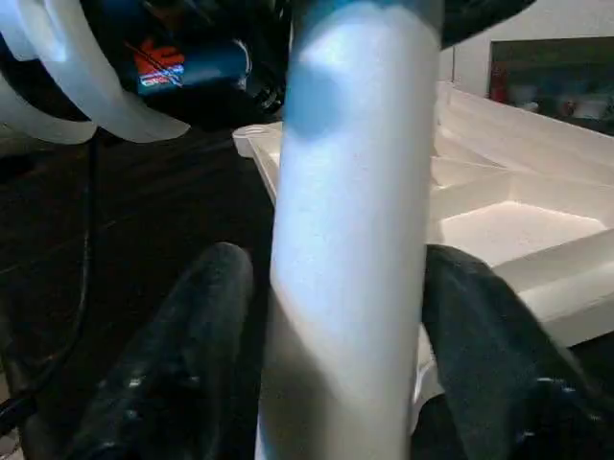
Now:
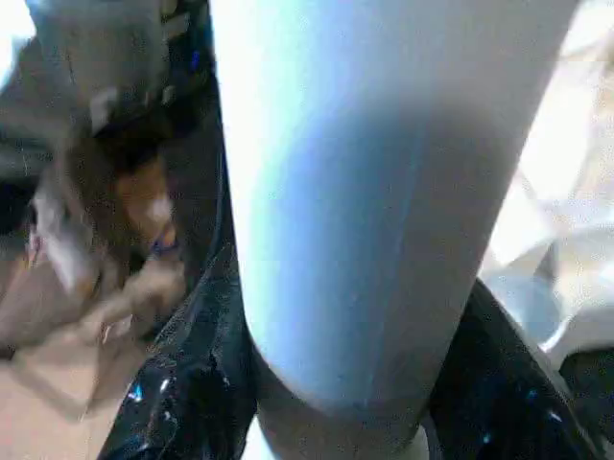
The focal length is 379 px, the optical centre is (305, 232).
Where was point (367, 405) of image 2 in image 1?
out of view
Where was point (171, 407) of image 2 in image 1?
on the gripper
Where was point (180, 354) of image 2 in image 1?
on the gripper
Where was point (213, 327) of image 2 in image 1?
on the gripper
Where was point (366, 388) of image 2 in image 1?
out of view
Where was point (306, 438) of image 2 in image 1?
out of view
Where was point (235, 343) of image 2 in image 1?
on the gripper
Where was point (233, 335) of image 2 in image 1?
on the gripper
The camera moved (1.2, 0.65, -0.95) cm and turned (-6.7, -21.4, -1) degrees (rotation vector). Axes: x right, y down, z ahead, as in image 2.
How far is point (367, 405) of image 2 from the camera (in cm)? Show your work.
Match in image 1: out of view, so can't triangulate
Estimated depth ≈ 6.9 cm
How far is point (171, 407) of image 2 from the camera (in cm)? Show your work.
Match in image 1: it moves with the camera, so can't triangulate
Estimated depth ≈ 5.3 cm
